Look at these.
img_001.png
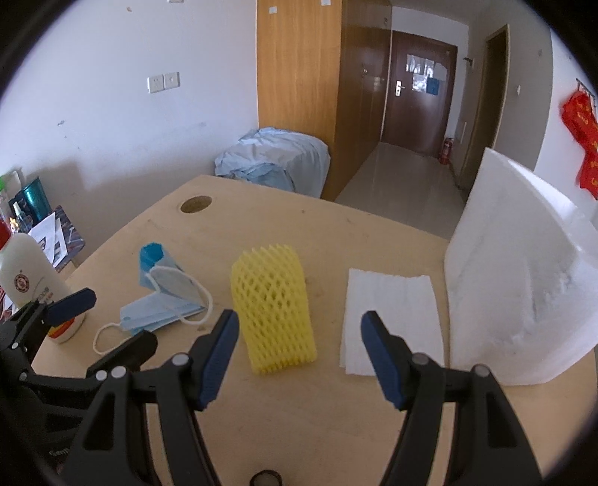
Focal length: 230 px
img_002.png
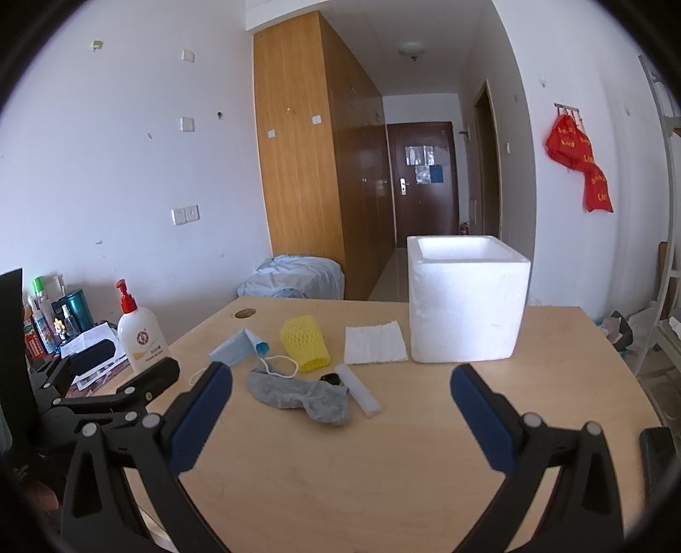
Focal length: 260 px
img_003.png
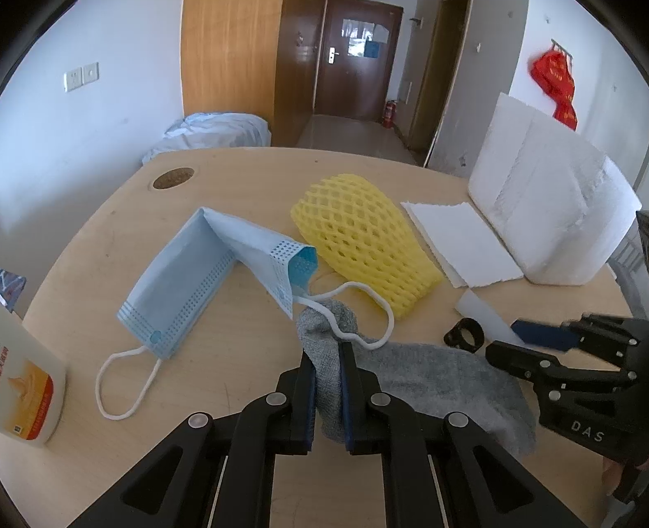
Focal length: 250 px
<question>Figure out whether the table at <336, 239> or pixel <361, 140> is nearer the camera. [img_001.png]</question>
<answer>the table at <336, 239></answer>
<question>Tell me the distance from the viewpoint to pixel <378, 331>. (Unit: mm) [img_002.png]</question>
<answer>475 mm</answer>
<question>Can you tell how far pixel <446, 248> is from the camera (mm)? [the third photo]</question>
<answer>210 mm</answer>
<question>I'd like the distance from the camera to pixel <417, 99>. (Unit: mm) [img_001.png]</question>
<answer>2543 mm</answer>
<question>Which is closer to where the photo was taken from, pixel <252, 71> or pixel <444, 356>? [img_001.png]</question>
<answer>pixel <444, 356></answer>
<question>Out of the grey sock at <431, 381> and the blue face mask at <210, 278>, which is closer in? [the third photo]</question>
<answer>the grey sock</answer>
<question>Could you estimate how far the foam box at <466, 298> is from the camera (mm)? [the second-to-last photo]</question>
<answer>320 mm</answer>
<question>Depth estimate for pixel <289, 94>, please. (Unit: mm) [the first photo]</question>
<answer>1225 mm</answer>
